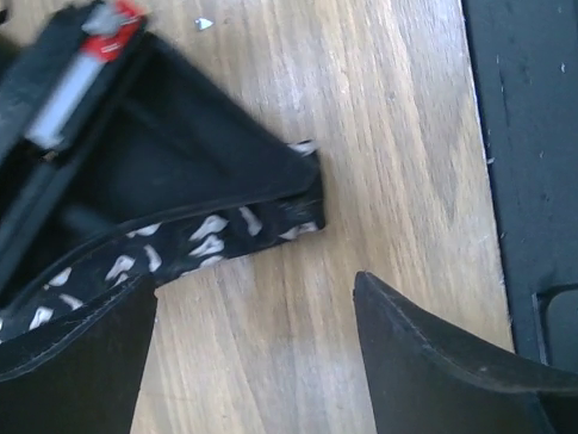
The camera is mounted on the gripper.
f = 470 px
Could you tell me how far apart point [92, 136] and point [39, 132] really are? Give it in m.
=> About 0.016 metres.
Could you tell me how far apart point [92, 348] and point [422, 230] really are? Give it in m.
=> About 0.147 metres.
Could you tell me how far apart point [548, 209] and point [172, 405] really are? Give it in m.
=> About 0.197 metres.
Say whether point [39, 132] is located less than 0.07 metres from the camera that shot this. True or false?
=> False.
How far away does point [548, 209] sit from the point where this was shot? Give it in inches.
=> About 7.6 inches.
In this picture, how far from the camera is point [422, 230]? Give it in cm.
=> About 20.3 centimetres.
